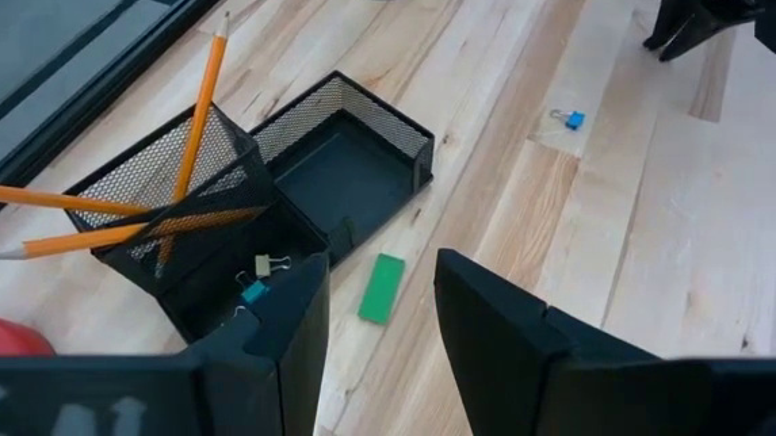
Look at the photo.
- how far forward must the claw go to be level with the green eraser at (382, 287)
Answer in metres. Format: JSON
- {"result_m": 0.161}
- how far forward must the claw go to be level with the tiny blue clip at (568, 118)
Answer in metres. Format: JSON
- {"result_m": 0.267}
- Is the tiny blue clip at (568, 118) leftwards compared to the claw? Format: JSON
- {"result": false}
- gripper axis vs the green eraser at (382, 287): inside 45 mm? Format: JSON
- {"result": false}
